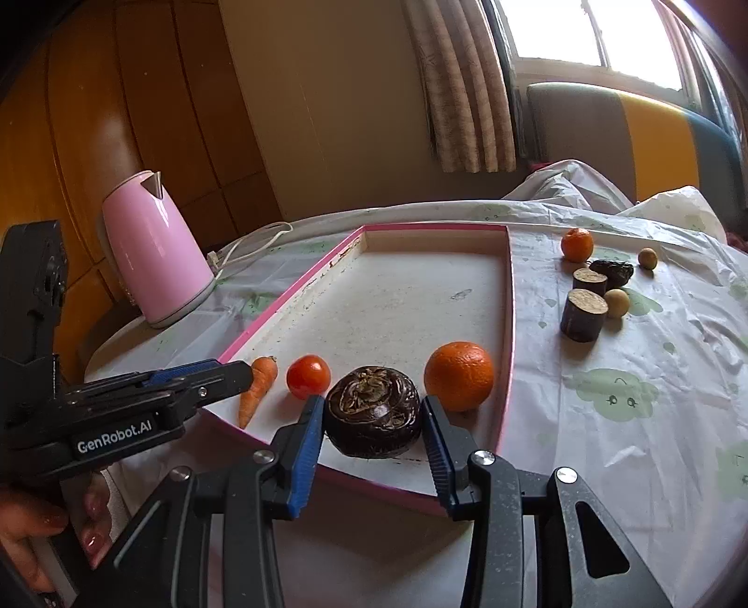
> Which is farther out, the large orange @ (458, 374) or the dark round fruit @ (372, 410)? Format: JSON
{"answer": "large orange"}
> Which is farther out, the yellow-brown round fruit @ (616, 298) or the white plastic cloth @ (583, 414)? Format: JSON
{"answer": "yellow-brown round fruit"}
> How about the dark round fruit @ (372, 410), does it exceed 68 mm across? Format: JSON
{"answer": false}
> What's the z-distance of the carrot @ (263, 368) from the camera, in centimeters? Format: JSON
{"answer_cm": 19.5}
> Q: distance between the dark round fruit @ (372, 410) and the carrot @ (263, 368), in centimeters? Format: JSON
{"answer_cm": 11.8}
